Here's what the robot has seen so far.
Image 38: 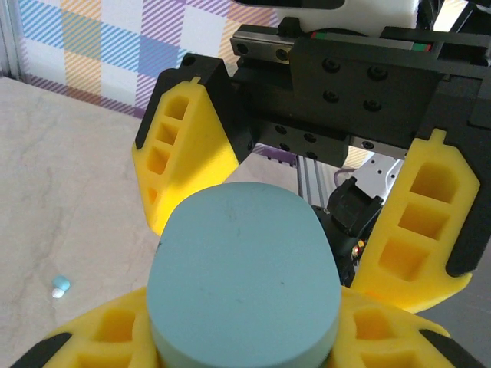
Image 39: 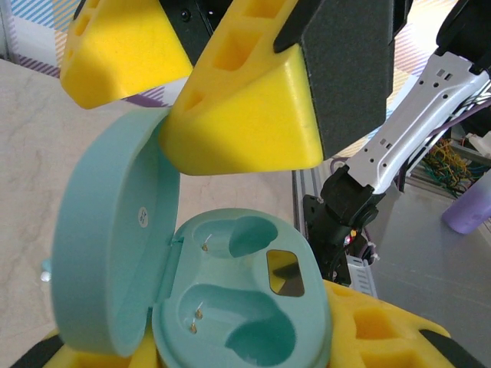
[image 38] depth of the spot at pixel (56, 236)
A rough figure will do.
42 cm
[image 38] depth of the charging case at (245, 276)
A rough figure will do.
7 cm
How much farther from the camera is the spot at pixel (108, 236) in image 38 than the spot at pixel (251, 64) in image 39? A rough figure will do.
38 cm
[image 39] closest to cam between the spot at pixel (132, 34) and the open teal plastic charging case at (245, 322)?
the open teal plastic charging case at (245, 322)
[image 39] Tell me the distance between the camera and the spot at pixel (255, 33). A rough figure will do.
6 cm
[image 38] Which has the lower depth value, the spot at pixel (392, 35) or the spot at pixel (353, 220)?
the spot at pixel (392, 35)
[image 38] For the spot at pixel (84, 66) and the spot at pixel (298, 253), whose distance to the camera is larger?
the spot at pixel (84, 66)
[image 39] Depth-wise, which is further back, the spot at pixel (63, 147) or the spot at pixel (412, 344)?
the spot at pixel (63, 147)
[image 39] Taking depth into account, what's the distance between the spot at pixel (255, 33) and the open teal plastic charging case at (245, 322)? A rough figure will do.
6 cm
